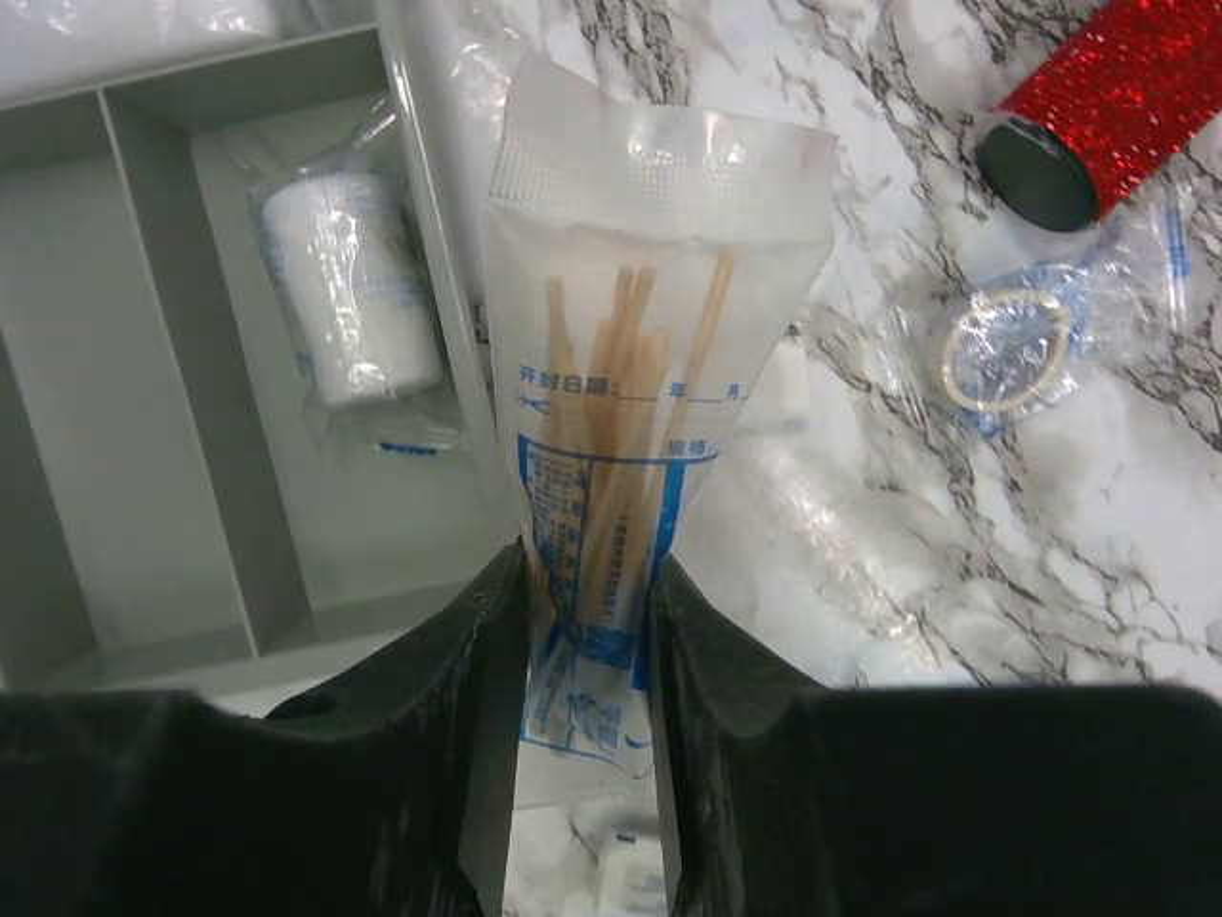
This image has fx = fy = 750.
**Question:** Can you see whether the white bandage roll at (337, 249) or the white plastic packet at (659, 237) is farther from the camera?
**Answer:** white bandage roll

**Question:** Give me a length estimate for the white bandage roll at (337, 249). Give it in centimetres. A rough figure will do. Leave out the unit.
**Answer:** 6

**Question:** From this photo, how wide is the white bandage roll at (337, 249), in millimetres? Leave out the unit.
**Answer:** 30

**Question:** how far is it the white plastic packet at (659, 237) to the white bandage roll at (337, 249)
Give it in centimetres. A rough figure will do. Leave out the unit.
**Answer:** 10

